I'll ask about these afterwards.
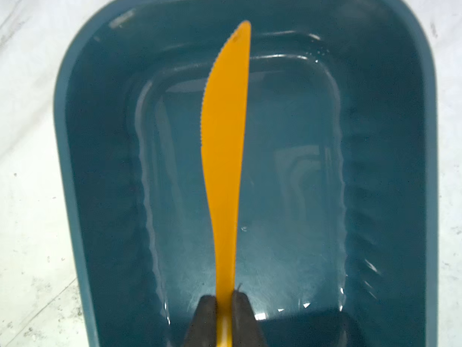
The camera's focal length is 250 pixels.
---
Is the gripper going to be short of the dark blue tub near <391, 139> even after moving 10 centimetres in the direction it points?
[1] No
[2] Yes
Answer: [1]
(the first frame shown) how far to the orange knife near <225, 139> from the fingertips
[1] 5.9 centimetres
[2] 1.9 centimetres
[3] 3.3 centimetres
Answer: [1]
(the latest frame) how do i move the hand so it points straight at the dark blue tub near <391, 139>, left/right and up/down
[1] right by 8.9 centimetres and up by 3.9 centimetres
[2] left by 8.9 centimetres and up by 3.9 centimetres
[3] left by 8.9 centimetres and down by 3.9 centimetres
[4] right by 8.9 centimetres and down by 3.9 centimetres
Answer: [1]
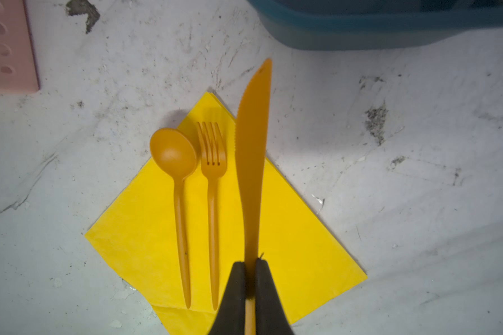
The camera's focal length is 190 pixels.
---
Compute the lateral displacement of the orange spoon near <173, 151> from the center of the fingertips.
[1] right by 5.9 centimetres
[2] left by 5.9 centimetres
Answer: [2]
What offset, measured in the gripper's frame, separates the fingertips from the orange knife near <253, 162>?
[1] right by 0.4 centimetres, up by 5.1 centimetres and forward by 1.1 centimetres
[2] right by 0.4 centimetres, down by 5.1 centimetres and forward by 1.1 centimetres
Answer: [1]
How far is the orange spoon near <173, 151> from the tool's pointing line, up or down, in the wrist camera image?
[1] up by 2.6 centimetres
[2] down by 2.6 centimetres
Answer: [1]
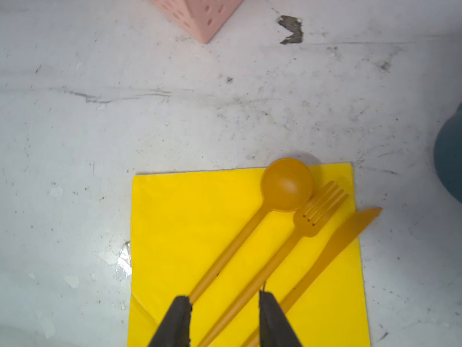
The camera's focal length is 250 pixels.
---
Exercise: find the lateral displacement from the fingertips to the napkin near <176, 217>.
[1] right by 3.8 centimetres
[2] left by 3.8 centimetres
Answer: [2]
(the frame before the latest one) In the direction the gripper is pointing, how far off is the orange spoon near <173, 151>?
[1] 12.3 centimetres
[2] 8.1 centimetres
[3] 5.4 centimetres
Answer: [2]
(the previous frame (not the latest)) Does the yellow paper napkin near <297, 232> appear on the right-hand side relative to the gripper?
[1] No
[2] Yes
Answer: [2]
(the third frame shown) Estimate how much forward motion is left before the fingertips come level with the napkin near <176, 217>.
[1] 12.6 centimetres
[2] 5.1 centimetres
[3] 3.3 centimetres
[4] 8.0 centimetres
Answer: [1]
